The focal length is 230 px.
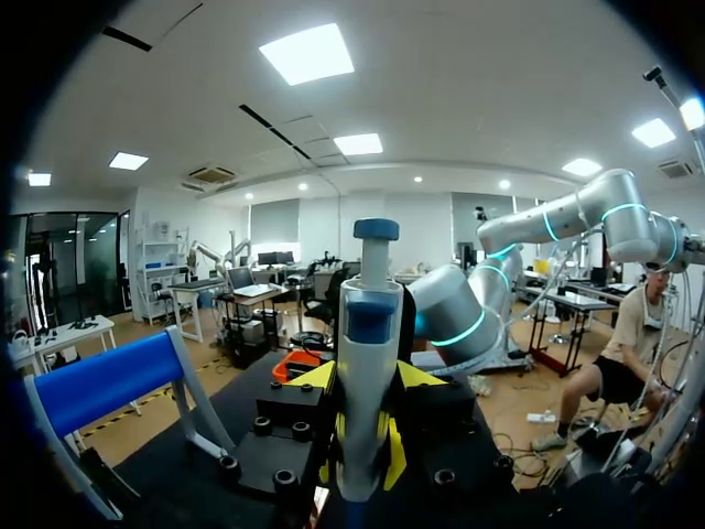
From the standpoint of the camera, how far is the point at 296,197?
5457 mm

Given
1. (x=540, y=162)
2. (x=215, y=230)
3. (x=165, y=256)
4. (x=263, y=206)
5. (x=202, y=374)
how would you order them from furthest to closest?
(x=263, y=206)
(x=215, y=230)
(x=165, y=256)
(x=540, y=162)
(x=202, y=374)

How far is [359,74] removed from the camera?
1.41 metres

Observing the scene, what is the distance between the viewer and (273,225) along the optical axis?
5706mm

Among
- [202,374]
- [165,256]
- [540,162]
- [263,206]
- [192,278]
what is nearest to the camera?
[202,374]

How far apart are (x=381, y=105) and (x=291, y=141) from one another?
4.492 feet

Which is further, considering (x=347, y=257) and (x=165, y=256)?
(x=347, y=257)

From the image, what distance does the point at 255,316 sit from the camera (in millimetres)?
2802

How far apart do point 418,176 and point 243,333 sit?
382.0cm

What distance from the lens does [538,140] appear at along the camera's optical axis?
197.7 cm

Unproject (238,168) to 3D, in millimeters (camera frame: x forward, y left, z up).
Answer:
(3287, 2137, 1840)

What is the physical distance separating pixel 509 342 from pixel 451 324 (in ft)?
8.24

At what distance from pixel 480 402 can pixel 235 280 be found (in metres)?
2.47

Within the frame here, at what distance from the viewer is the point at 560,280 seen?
278.3 centimetres

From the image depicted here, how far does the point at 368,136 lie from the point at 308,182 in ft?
6.80

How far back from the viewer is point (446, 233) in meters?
5.05

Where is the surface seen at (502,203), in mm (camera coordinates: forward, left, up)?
(4719, -3354, 1736)

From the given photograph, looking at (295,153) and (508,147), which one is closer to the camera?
(508,147)

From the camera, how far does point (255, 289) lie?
7.190 ft

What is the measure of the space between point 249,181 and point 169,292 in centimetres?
264.5

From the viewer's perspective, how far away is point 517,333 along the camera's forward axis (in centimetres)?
275.5

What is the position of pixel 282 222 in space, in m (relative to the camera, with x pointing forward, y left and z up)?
(5.653, 2.073, 1.371)

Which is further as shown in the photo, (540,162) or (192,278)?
(192,278)
